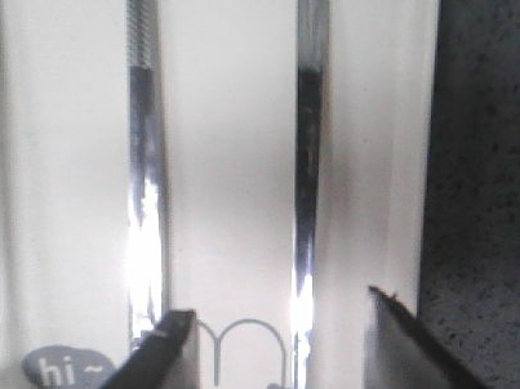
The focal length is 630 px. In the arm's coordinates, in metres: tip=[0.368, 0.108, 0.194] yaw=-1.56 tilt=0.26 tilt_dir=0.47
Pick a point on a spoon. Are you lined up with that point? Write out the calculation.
Spoon: at (306, 210)
Where the gripper would land: (318, 246)
Gap right in the picture: about -0.004 m
Gap up in the picture: about 0.012 m
Picture right, in the arm's axes = (cos(yaw), sin(yaw)) = (cos(-1.56), sin(-1.56)) = (0.011, -1.000)
Picture up, in the arm's axes = (-sin(yaw), cos(yaw)) = (1.000, 0.011)
Move = gap right * picture right + gap up * picture up = -0.004 * (0.011, -1.000) + 0.012 * (1.000, 0.011) = (0.012, 0.004) m
Target = tip + move = (0.368, 0.108) + (0.012, 0.004) = (0.380, 0.112) m
Distance to move = sqrt(0.012^2 + 0.004^2) = 0.013 m
Lined up (within 0.02 m)? 0.013 < 0.02, so yes
